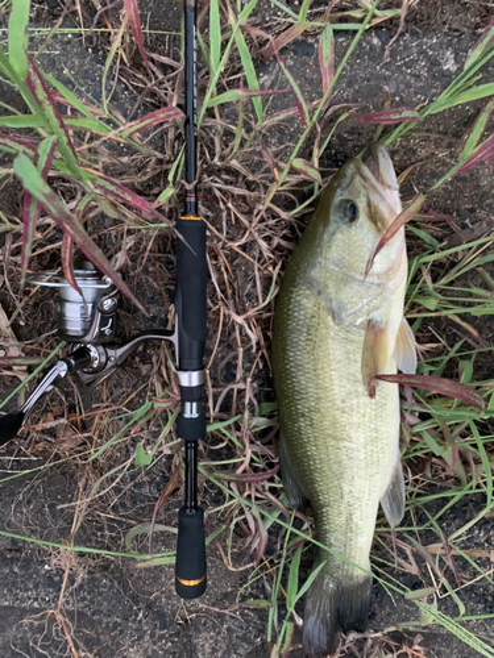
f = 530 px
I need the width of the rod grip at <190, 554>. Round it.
About 1 inch, judging by the image.
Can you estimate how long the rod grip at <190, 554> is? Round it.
close to 3 inches
